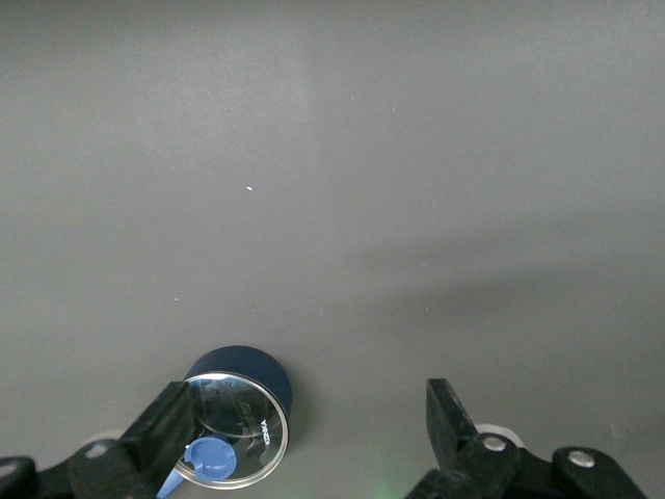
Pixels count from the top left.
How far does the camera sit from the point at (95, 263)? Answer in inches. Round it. 22 in
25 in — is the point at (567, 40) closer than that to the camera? yes
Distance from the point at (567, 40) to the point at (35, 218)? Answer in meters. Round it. 0.71 m
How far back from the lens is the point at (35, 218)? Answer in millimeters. 535 mm
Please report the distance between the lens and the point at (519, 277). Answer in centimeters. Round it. 55 cm
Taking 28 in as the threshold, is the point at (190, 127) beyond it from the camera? no
